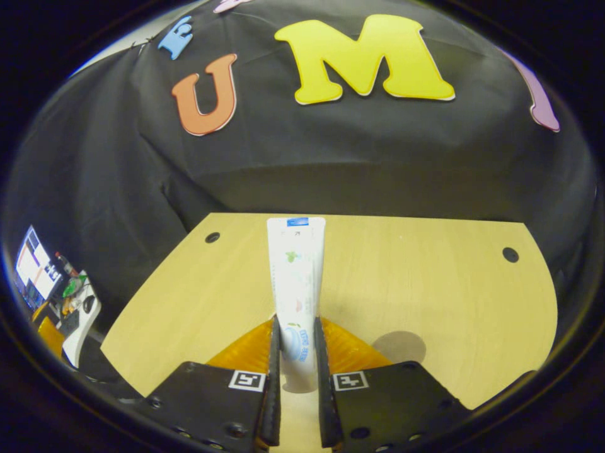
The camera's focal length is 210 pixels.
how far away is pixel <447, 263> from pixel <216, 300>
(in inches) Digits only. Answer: 20.3
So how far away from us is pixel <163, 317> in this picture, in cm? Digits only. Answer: 36.0
